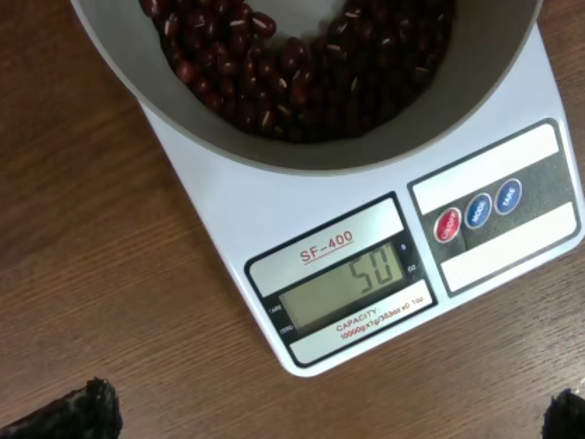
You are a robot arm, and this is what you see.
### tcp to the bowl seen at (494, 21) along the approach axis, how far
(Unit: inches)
About 3.3 in along the axis.

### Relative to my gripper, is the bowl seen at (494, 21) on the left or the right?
Right, no doubt.

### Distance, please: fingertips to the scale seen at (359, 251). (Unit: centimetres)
Approximately 10.1 cm.

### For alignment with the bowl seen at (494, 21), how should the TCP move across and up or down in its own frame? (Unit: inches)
You'd move 1.9 in to the right and 2.9 in up.

